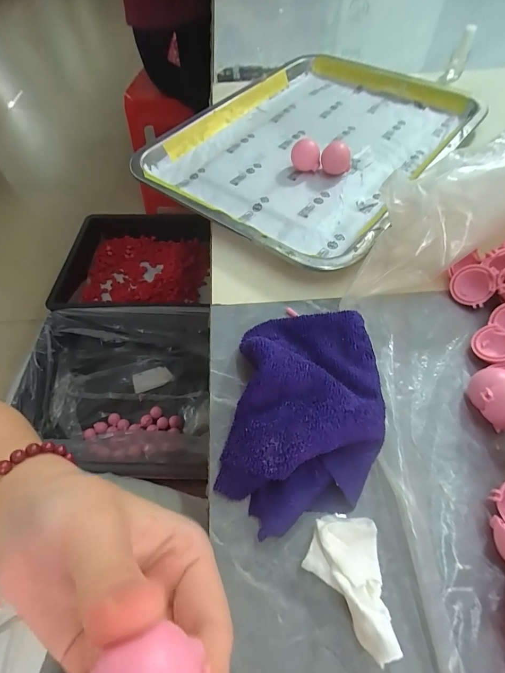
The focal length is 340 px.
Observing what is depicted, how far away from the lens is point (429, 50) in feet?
3.164

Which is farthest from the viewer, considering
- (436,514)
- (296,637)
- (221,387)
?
(221,387)

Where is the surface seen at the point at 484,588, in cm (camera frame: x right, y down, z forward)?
(11.5, 12.5, 17.0)

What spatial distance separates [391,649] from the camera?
147mm

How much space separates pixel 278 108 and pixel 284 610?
0.500 meters

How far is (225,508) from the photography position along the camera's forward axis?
19.3cm

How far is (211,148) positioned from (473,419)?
37.0 centimetres

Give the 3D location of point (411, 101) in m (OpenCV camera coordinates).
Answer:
(0.202, -0.299, 0.433)

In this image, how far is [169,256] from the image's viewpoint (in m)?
1.149

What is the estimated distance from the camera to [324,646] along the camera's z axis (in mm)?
160

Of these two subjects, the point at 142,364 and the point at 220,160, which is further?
the point at 142,364

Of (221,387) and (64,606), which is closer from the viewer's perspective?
(64,606)

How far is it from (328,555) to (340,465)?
0.044 m

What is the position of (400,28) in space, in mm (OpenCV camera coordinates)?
(382, -793, 881)

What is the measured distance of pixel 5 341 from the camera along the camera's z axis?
1143 millimetres

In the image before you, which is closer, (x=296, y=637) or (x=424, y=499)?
(x=296, y=637)

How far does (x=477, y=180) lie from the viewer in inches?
8.85

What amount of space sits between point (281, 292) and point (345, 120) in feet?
0.930

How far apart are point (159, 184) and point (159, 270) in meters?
0.859

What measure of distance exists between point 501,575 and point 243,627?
131 millimetres

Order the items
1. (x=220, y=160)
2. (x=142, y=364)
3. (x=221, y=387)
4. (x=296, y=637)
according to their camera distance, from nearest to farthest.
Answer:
(x=296, y=637) → (x=221, y=387) → (x=220, y=160) → (x=142, y=364)

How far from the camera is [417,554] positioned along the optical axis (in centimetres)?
17.4

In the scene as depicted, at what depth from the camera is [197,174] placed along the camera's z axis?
1.195 feet
